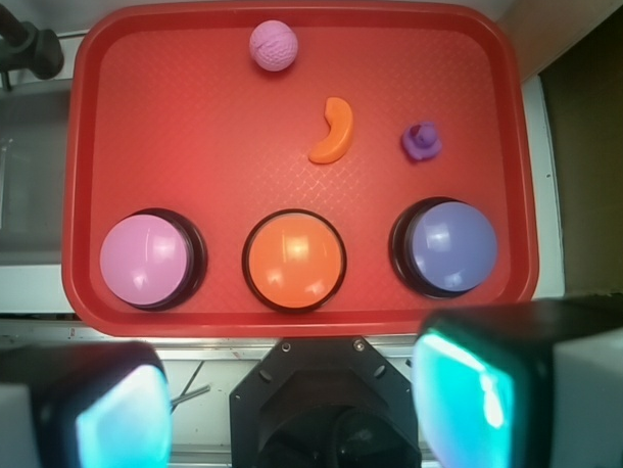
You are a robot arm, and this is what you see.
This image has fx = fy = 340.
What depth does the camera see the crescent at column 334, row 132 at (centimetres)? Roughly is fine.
30 centimetres.
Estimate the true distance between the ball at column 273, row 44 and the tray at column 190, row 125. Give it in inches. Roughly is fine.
4 inches.
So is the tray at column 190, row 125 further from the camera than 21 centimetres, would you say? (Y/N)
Y.
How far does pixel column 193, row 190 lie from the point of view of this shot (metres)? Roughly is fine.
0.29 metres.
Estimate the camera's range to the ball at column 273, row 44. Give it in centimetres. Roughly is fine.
28 centimetres.
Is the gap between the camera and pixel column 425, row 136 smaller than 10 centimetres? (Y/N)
N.
